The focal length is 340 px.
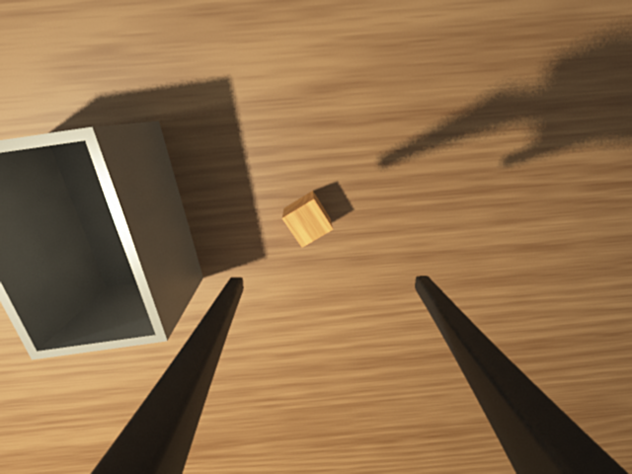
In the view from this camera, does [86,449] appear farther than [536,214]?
Yes

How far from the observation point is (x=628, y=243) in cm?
31.2

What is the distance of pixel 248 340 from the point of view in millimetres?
333

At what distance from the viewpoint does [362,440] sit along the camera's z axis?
387 mm

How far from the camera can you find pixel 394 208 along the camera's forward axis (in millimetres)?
292

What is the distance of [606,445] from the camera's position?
1.333 feet

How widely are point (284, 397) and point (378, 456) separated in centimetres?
14.1

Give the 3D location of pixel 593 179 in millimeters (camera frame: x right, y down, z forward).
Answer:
(235, -49, 290)

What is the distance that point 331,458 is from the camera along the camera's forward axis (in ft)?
1.296

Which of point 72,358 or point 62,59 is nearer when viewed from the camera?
point 62,59

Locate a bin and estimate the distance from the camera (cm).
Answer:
(81, 245), 27.9 cm

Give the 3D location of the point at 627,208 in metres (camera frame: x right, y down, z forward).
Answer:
(0.273, -0.025, 0.300)

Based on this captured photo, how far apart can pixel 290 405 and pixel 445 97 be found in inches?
12.95

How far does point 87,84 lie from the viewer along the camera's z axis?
0.249 m

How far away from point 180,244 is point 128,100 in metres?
0.113

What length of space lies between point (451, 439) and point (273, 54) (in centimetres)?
43.4

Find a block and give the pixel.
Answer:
(307, 219)

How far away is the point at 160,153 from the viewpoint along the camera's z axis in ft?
0.834

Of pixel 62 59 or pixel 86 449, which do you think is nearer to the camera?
pixel 62 59
